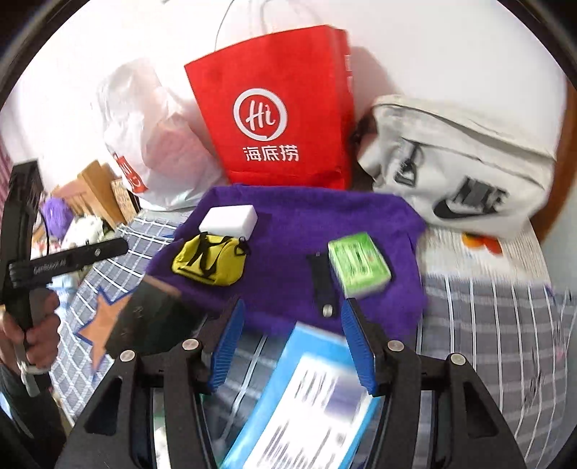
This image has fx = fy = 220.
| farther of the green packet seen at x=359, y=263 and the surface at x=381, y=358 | The green packet seen at x=359, y=263 |
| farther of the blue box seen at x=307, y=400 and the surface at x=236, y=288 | The surface at x=236, y=288 |
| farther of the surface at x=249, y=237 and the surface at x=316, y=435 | The surface at x=249, y=237 |
